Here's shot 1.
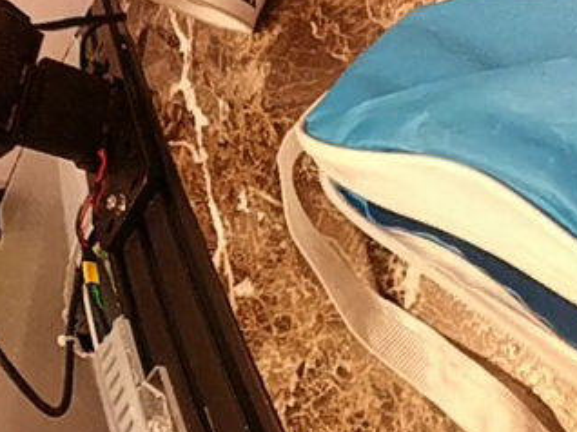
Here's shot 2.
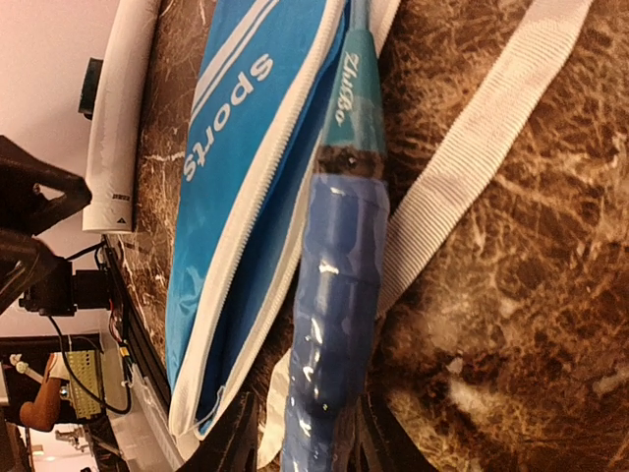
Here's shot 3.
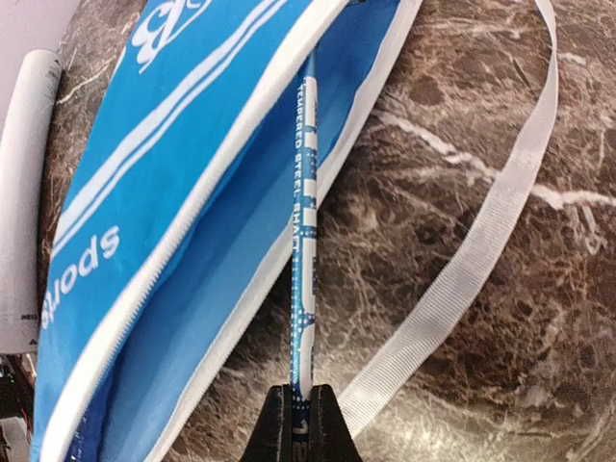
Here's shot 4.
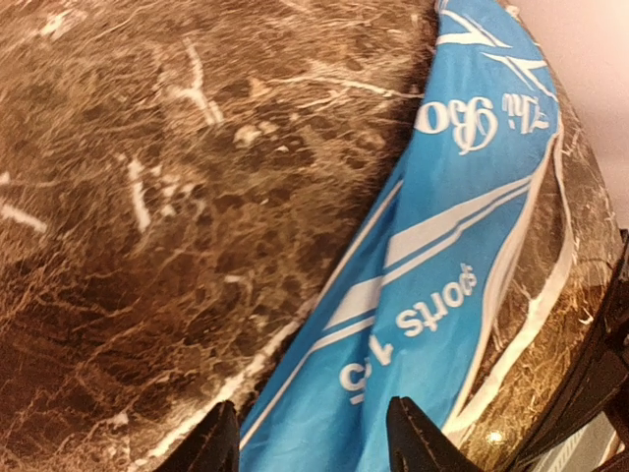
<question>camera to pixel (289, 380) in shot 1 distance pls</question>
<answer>Approximately 9.3 inches.</answer>
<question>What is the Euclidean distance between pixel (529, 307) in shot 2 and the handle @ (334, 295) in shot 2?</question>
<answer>Approximately 2.2 inches.</answer>
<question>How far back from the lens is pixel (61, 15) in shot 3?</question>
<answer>Approximately 16.9 inches.</answer>
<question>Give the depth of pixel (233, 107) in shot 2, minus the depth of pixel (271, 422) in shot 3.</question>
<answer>3.0 inches.</answer>
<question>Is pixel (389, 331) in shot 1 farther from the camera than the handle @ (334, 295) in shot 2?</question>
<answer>Yes.</answer>
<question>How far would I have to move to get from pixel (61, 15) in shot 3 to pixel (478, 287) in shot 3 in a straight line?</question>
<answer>Approximately 30.0 inches.</answer>
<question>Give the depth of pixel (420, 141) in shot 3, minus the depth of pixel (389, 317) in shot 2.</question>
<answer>1.1 inches.</answer>
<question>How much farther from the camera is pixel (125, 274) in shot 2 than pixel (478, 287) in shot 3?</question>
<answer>11.9 inches.</answer>
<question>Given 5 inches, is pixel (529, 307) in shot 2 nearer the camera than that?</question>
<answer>Yes.</answer>
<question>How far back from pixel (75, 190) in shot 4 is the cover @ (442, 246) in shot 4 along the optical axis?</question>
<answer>Approximately 1.8 inches.</answer>
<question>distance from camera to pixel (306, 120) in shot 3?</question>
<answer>Approximately 3.8 inches.</answer>
